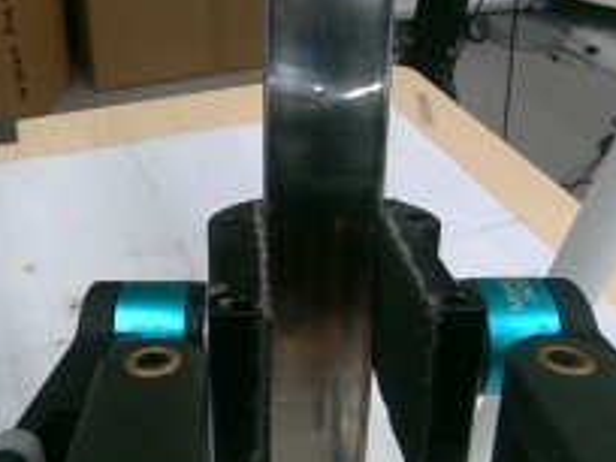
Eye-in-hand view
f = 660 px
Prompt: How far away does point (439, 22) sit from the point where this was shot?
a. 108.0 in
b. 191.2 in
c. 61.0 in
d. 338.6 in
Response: c

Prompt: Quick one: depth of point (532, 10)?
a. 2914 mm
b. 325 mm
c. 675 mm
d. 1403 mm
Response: a

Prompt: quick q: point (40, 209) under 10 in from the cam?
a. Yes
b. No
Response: b

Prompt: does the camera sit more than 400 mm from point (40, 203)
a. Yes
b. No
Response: a

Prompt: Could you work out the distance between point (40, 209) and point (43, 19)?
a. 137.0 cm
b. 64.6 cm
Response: a

